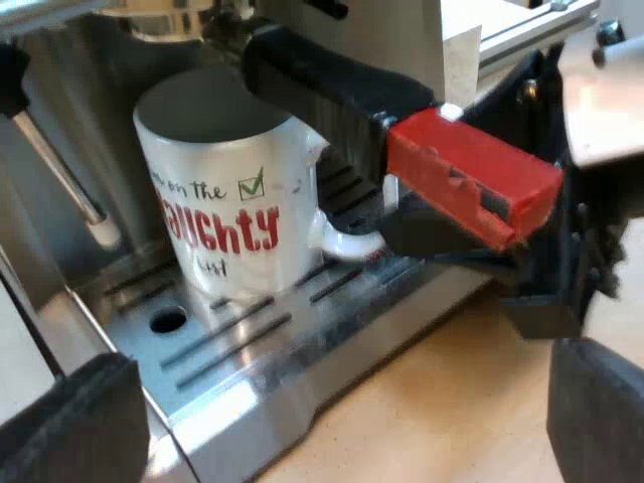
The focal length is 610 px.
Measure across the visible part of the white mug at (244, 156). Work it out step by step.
Real span ≈ 11.6 cm
Endpoints: (211, 67), (293, 284)
Span in the image = √((293 − 211)² + (284 − 67)²) = 232 px
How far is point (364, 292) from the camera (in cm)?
32.4
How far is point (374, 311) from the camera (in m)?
0.32
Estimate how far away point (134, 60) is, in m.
0.29
